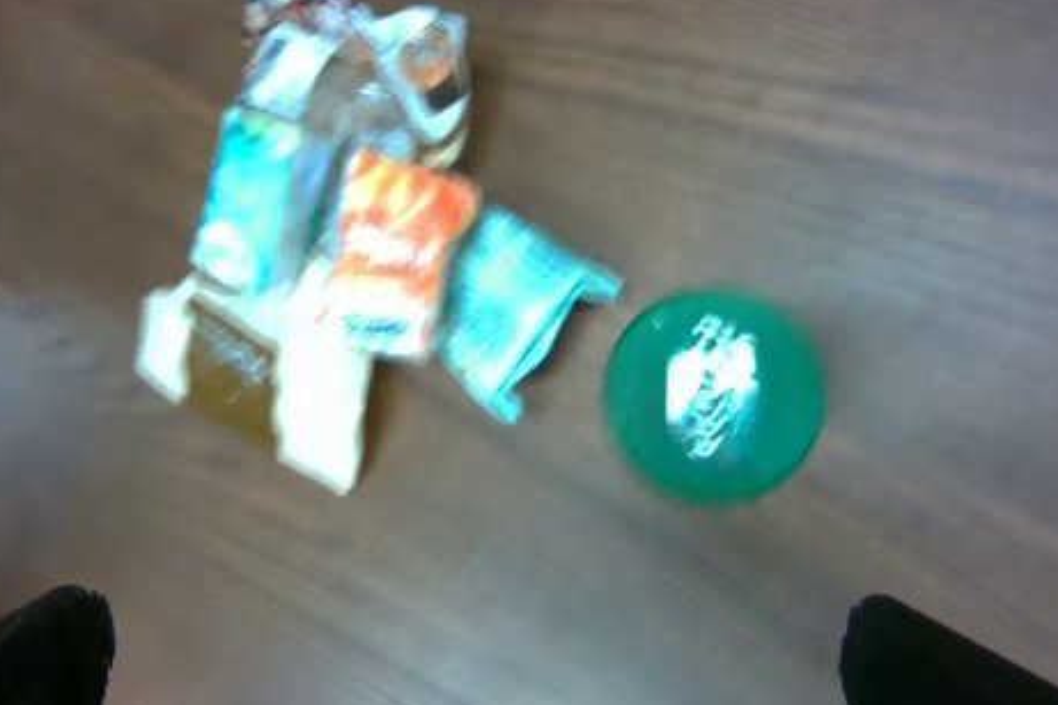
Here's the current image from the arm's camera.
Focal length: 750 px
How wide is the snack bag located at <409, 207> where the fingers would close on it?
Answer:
4 cm.
